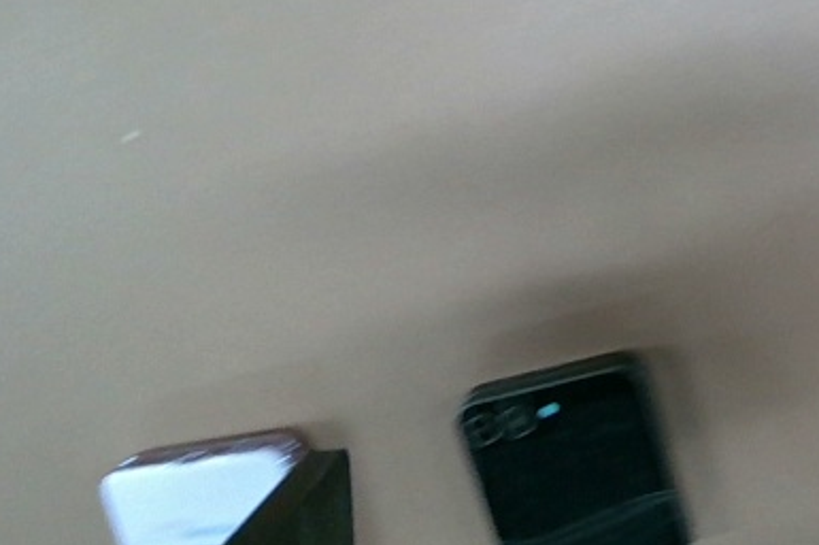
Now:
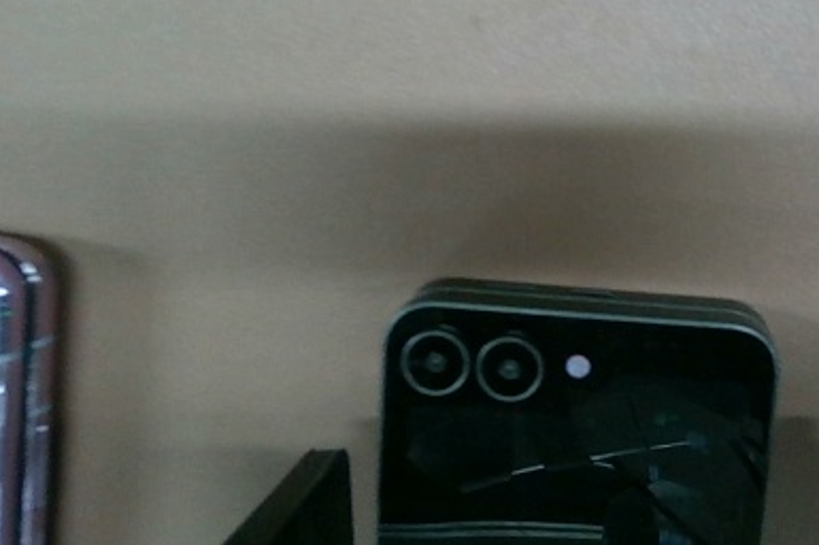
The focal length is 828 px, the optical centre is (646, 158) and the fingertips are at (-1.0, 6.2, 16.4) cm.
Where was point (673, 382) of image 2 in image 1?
[595, 403]
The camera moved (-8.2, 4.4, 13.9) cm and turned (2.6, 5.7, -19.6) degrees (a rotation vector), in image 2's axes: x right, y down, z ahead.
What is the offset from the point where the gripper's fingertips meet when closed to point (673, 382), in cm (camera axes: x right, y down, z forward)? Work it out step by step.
Same point in image 1: (595, 403)
Lens distortion: small
Without the rotation = (595, 403) rotated by (-2.6, -5.7, 19.6) degrees = (423, 401)
Disparity in x = 423 - 673 = -250 px
Pixels from centre = 423 - 646 = -223 px
Depth = (focal length · move right - pixels from centre · move ahead) / disparity = (828 · (-8.2) - (-223) · 13.9) / (-250) = (-6789.6 - (-3099.7)) / (-250) = -3689.9 / (-250) = 14.8 cm
Right of the camera = (x - centre x) · depth / focal length = (673 - 646) · 14.8 / 828 = 0.5 cm
Down from the camera = (y - centre y) · depth / focal length = (382 - 158) · 14.8 / 828 = 4.0 cm
From the fingertips = (right, down, depth) - fingertips = (0.5, 4.0, 14.8) - (-1.0, 6.2, 16.4) = (1.5, -2.2, -1.6) cm
Between the fingers? no
